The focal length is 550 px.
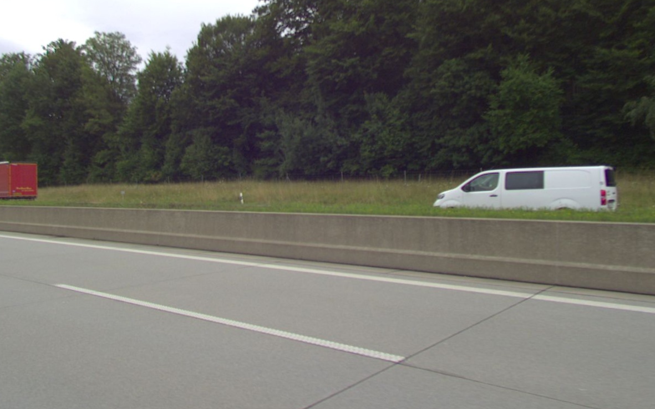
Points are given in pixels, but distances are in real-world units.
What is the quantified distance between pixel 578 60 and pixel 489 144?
7713 mm

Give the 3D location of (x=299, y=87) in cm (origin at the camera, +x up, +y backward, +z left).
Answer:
(1202, -5827, 302)

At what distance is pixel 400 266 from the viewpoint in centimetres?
1041

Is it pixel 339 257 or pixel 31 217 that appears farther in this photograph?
pixel 31 217

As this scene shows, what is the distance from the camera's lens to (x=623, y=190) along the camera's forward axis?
1568 centimetres

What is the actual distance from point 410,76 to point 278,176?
57.2 ft

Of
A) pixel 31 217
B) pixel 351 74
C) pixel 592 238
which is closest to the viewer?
pixel 592 238

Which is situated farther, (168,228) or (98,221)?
(98,221)

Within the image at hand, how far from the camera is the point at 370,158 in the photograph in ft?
155

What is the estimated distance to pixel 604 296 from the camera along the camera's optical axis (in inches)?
307

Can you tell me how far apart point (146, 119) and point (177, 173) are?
10.4 metres

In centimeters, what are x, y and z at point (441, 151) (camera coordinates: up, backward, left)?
(389, -4278, -840)

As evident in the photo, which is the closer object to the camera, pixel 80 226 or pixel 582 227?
pixel 582 227

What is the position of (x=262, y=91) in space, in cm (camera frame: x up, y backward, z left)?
(1251, -6216, 755)

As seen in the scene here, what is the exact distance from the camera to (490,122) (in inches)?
1644

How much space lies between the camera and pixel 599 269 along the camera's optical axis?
859 centimetres

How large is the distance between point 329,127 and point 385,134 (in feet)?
23.6

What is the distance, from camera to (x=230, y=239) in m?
13.0

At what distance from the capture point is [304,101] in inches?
2135

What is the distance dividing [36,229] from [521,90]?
101 ft

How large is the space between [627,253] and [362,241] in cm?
436

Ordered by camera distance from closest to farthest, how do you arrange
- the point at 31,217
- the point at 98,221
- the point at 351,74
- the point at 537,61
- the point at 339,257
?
the point at 339,257
the point at 98,221
the point at 31,217
the point at 537,61
the point at 351,74

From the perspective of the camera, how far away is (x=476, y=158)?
43327mm
